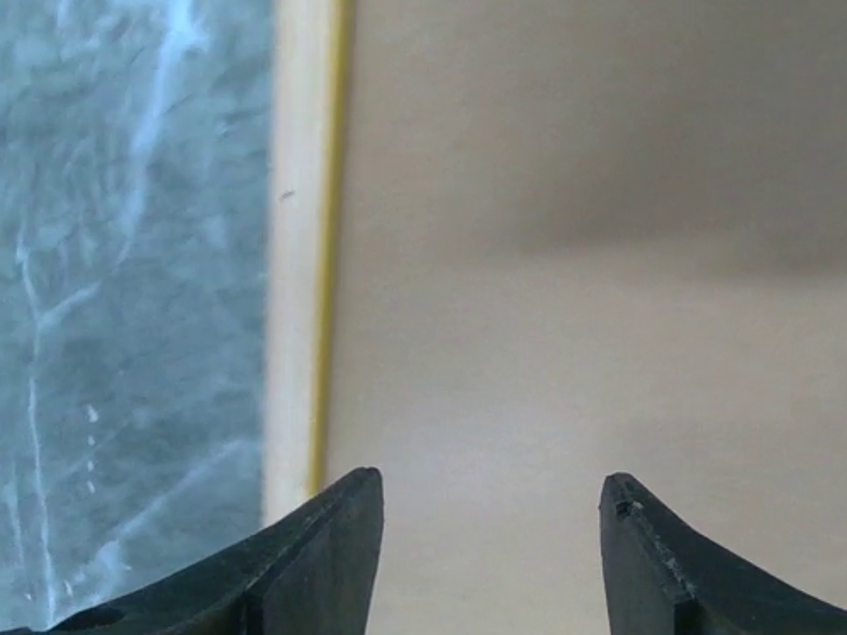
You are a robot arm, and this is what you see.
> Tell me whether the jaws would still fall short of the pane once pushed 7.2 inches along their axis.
no
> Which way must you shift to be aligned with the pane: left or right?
left
